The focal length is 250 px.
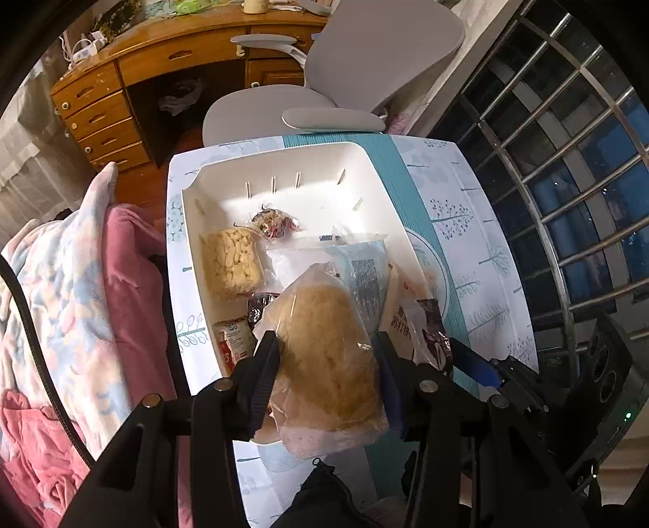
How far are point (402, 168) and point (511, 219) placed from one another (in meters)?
0.39

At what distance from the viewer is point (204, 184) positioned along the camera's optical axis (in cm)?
28.7

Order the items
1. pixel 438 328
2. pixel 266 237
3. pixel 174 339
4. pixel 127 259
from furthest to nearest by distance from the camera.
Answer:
pixel 174 339 → pixel 127 259 → pixel 266 237 → pixel 438 328

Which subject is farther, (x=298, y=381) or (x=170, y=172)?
(x=170, y=172)

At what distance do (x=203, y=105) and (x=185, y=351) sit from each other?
1391 millimetres

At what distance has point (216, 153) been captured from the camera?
366 millimetres

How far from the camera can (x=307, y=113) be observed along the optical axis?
0.39m

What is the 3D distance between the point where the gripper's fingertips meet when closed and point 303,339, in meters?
0.03

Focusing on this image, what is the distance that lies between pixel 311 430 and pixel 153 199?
1.27m

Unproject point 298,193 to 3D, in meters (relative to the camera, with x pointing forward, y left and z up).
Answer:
(0.372, 0.038, 0.127)

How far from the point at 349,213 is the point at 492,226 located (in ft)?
1.16

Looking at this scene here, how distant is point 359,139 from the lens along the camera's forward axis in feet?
1.44

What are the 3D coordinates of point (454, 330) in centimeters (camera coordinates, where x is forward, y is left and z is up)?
(36.9, -21.9, -9.0)

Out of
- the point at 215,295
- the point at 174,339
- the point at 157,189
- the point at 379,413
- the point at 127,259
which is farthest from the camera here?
the point at 157,189

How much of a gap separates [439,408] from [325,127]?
461 mm

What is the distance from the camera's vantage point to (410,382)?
7.8cm

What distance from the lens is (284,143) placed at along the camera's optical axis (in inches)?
15.67

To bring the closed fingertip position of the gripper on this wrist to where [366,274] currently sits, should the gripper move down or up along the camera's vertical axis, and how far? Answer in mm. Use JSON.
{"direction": "up", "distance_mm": 36}

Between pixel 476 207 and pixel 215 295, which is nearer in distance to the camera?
pixel 215 295

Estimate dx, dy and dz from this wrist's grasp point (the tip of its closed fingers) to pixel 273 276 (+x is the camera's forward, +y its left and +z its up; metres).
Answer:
(0.174, 0.060, 0.033)

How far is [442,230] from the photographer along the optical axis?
419 mm

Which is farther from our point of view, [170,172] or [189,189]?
[170,172]

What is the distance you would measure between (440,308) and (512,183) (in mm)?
462

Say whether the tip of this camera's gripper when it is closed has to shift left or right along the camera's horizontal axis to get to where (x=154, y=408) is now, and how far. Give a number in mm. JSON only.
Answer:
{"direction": "left", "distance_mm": 53}

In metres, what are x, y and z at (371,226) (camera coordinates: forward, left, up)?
(0.354, -0.070, 0.072)

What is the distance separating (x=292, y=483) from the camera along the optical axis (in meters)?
0.26

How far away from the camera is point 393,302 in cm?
24.2
